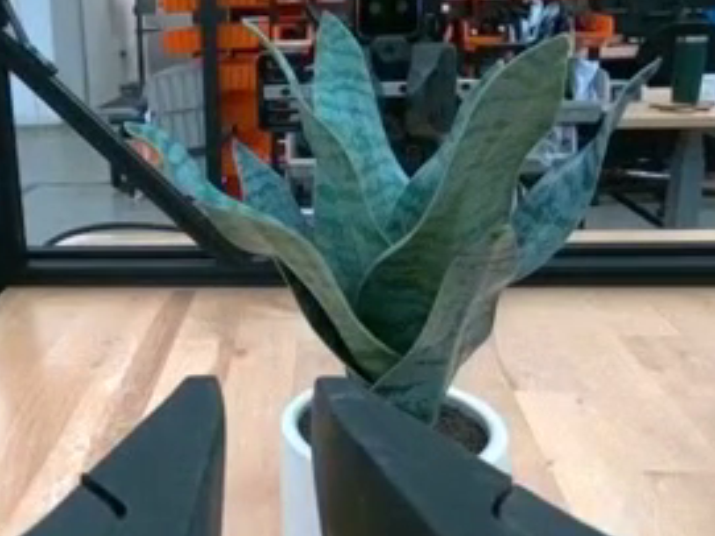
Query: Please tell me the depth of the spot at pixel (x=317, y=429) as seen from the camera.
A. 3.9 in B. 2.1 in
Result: A. 3.9 in
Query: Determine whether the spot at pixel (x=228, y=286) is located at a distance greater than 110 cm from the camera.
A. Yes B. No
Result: B. No
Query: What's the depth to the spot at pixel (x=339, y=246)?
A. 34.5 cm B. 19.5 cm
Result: A. 34.5 cm
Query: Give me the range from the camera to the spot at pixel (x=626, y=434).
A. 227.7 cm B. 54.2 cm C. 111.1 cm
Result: B. 54.2 cm
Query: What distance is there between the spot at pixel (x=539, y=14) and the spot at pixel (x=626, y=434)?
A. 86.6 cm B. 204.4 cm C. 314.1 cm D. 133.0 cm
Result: B. 204.4 cm
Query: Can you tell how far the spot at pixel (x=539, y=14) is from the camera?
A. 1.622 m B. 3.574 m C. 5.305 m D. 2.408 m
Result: D. 2.408 m
